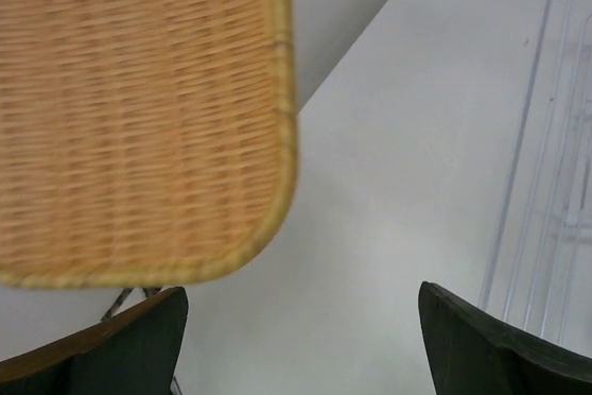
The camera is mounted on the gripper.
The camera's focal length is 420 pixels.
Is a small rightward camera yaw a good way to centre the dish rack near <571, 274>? Yes
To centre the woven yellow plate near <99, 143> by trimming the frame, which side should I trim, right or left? Right
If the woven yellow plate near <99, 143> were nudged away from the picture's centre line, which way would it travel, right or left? Left
